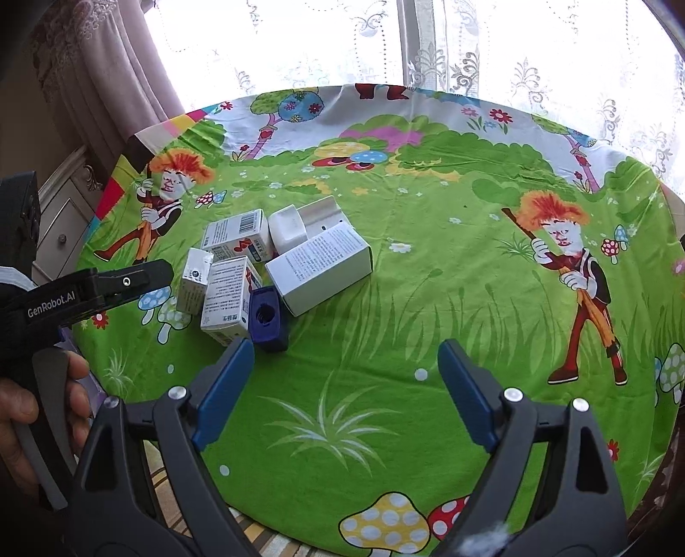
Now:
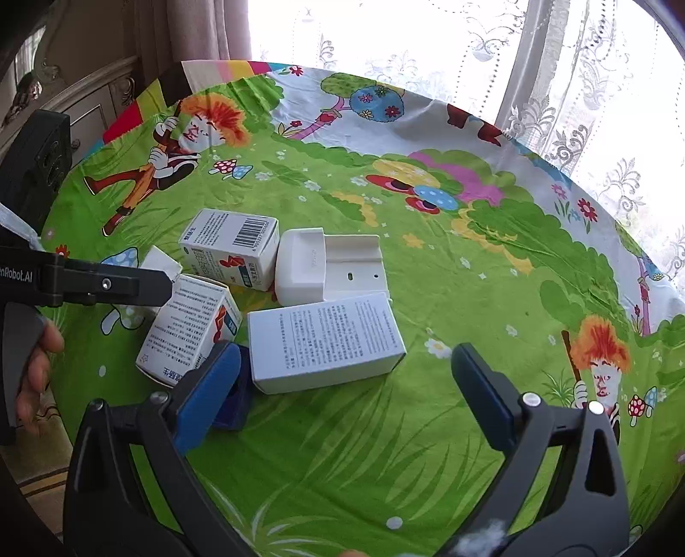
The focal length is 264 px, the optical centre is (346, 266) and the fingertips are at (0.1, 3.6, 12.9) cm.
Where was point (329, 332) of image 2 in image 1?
[317, 252]
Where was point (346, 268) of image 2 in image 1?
[319, 224]
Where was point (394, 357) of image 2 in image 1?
[364, 253]
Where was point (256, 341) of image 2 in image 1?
[276, 275]
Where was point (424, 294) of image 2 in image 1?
[379, 219]
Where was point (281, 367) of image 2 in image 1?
[297, 281]
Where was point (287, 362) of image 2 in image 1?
[299, 277]
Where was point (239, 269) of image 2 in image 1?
[248, 249]
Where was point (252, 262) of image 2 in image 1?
[256, 239]
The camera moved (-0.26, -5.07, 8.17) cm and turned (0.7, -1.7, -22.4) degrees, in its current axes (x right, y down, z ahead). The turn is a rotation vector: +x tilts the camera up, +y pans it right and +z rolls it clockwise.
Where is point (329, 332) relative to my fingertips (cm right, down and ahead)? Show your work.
Match in image 1: (317, 252)
Lens distortion: small
Corrected for the turn = (317, 252) rotated by (-0.7, 1.7, 22.4) degrees = (332, 247)
Parallax in y = 247 - 332 = -85 px
Pixels from centre = 247 - 266 = -19 px
Depth = (focal length · move down - pixels from centre · move ahead) / parallax = (264 · (-5.07) - (-19) · 8.17) / (-85) = (-1338.48 - (-155.23)) / (-85) = -1183.25 / (-85) = 13.9 cm
Right of the camera = (x - centre x) · depth / focal length = (329 - 346) · 13.9 / 264 = -0.9 cm
Down from the camera = (y - centre y) · depth / focal length = (332 - 266) · 13.9 / 264 = 3.5 cm
From the fingertips = (right, down, depth) - fingertips = (-0.9, 3.5, 13.9) - (0.1, 3.6, 12.9) = (-1.0, -0.1, 1.0) cm
Between the fingers? maybe
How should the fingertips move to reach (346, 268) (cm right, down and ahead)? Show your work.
Match in image 1: (319, 224)
Lens distortion: small
Corrected for the turn = (319, 224) rotated by (-0.7, 1.7, 22.4) degrees = (344, 222)
Parallax in y = 222 - 268 = -46 px
Pixels from centre = 222 - 266 = -44 px
Depth = (focal length · move down - pixels from centre · move ahead) / parallax = (264 · (-5.07) - (-44) · 8.17) / (-46) = (-1338.48 - (-359.48)) / (-46) = -979 / (-46) = 21.3 cm
Right of the camera = (x - centre x) · depth / focal length = (346 - 346) · 21.3 / 264 = 0.0 cm
Down from the camera = (y - centre y) · depth / focal length = (268 - 266) · 21.3 / 264 = 0.2 cm
From the fingertips = (right, down, depth) - fingertips = (0.0, 0.2, 21.3) - (0.1, 3.6, 12.9) = (-0.1, -3.4, 8.4) cm
Between the fingers? no
